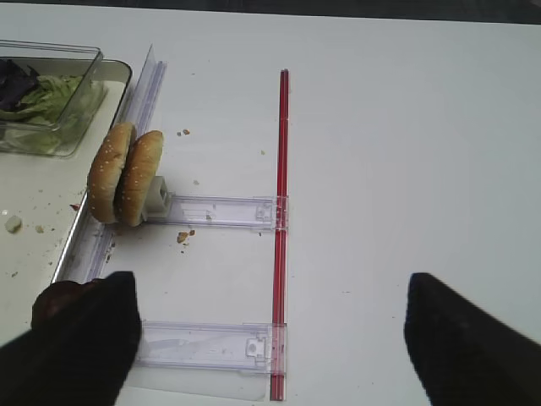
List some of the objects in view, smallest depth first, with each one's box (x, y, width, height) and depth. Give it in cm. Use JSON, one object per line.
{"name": "red strip", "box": [270, 69, 19, 332], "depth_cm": 31.7}
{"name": "sandwich bun", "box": [87, 123, 49, 100], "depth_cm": 32.6}
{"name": "clear plastic rail", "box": [135, 321, 151, 54], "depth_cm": 33.4}
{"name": "sandwich bun", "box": [115, 130, 49, 97], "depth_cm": 34.5}
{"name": "clear plastic rail", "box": [146, 195, 141, 36], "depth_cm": 41.3}
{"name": "metal tray", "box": [0, 60, 132, 232], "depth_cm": 41.9}
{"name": "clear plastic container", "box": [0, 41, 106, 115], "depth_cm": 42.8}
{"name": "green lettuce", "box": [0, 75, 106, 80], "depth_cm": 46.6}
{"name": "clear plastic rail", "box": [123, 46, 44, 90], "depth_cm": 49.9}

